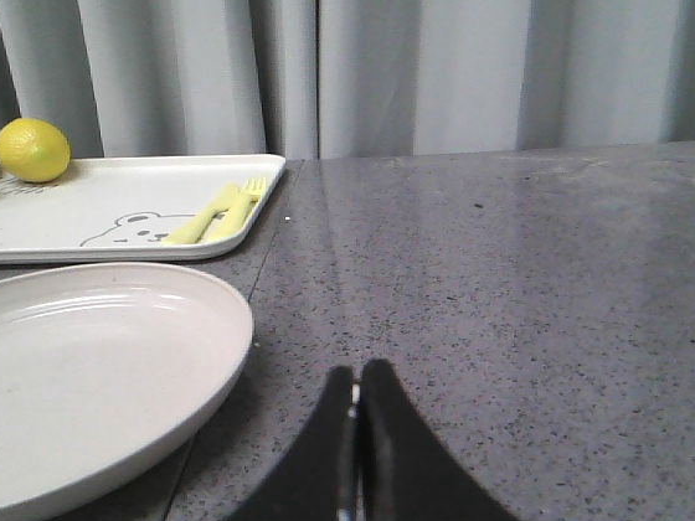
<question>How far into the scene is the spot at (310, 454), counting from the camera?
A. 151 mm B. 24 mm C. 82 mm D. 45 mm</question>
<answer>C</answer>
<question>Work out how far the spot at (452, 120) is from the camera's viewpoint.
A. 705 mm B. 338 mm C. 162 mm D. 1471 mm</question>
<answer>A</answer>
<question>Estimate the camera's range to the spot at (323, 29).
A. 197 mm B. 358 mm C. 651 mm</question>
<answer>C</answer>
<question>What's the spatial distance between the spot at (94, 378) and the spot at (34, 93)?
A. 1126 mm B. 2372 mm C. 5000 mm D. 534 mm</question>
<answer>D</answer>
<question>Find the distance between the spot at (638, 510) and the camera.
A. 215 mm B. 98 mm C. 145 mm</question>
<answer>A</answer>
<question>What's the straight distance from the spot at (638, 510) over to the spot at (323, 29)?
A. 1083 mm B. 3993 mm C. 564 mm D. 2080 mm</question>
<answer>C</answer>
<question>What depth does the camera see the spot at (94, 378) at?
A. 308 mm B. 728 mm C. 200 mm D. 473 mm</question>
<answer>A</answer>
